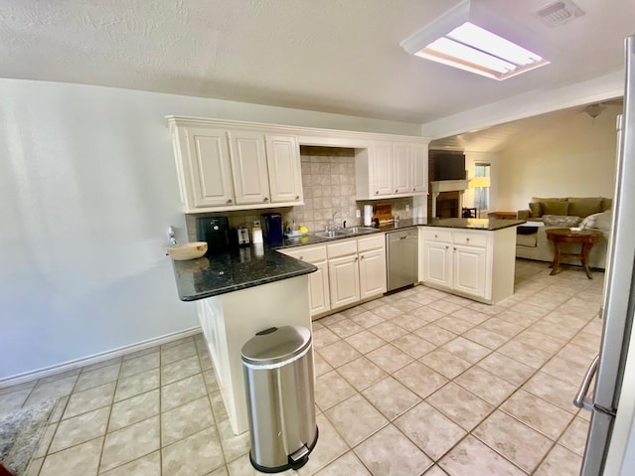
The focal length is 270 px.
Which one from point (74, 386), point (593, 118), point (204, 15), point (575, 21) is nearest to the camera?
point (204, 15)

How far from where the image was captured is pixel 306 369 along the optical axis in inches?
56.5

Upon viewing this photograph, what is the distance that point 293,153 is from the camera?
2.90 metres

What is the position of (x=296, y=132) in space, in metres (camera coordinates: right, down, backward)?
(-0.23, -1.15, -2.89)

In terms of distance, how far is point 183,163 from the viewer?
235 cm

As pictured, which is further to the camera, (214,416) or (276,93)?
(276,93)

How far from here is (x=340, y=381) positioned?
2033 millimetres

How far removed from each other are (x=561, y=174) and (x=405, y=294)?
6234 mm

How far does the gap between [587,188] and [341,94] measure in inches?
276

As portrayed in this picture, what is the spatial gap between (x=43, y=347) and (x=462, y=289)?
438 cm

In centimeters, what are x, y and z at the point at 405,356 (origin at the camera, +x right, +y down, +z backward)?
(76, 102, -228)

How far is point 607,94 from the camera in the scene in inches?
103

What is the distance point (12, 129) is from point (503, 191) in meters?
9.59

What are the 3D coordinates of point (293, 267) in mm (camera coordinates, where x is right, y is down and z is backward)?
(-161, 201, -1785)

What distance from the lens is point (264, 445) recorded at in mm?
1375

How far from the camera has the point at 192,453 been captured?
59.7 inches

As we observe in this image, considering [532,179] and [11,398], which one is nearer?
[11,398]

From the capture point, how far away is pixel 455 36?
179cm

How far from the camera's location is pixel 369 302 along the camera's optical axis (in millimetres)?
3451

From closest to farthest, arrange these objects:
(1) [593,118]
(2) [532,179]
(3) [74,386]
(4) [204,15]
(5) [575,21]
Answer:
(4) [204,15]
(5) [575,21]
(3) [74,386]
(1) [593,118]
(2) [532,179]

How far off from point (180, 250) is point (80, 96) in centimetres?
157

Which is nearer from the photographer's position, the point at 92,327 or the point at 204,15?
the point at 204,15

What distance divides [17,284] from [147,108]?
1.84 metres
